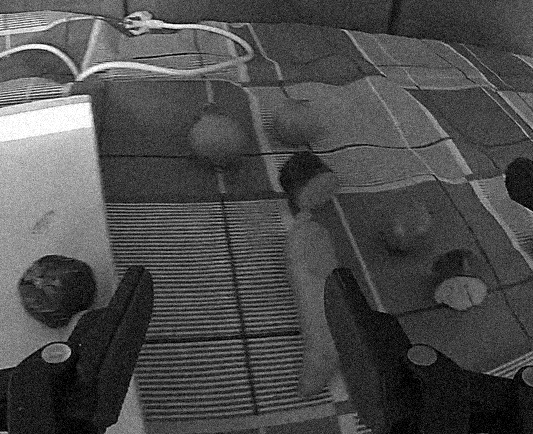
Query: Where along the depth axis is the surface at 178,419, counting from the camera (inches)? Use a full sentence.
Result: The camera depth at the surface at 178,419 is 6.4 inches.
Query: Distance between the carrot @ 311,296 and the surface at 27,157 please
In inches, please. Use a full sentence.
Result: As the crow flies, the carrot @ 311,296 to the surface at 27,157 is 9.1 inches.
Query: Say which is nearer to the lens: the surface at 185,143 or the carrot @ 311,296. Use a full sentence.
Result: Between the surface at 185,143 and the carrot @ 311,296, the one closer to the camera is the carrot @ 311,296.
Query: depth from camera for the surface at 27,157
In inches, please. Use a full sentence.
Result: The camera sees the surface at 27,157 at a depth of 10.5 inches.
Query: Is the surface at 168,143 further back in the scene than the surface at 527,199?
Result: Yep
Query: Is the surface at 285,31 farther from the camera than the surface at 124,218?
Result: Yep
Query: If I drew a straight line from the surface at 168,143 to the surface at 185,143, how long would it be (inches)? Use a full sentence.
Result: In the real scene, the surface at 168,143 and the surface at 185,143 are separated by 0.5 inches, point to point.
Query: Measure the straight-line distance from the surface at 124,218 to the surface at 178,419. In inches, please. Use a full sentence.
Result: From the surface at 124,218 to the surface at 178,419 it is 5.2 inches.
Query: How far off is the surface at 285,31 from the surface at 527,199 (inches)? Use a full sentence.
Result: The straight-line distance between the surface at 527,199 and the surface at 285,31 is 15.9 inches.
